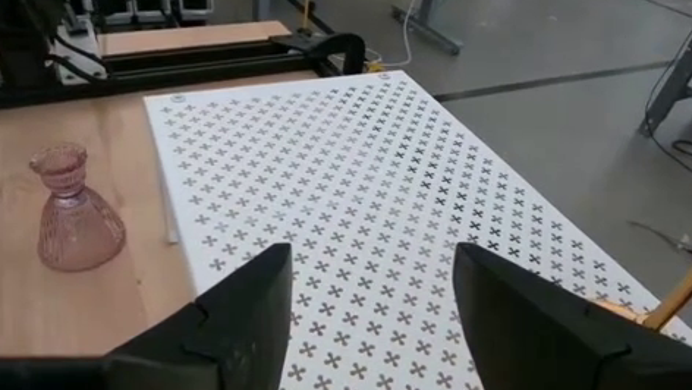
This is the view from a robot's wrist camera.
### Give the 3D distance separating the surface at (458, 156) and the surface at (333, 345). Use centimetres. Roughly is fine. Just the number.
17

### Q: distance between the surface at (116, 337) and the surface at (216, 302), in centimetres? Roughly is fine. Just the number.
31

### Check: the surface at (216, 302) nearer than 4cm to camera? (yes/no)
No

